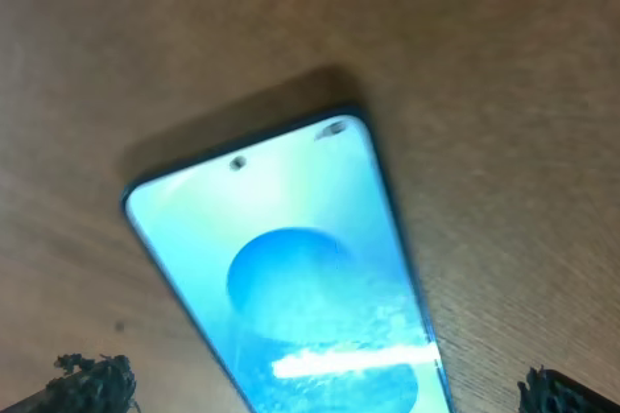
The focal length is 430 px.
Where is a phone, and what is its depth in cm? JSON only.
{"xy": [263, 222], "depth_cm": 12.8}
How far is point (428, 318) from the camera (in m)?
0.154
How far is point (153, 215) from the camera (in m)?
0.126
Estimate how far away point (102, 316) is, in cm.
15.0
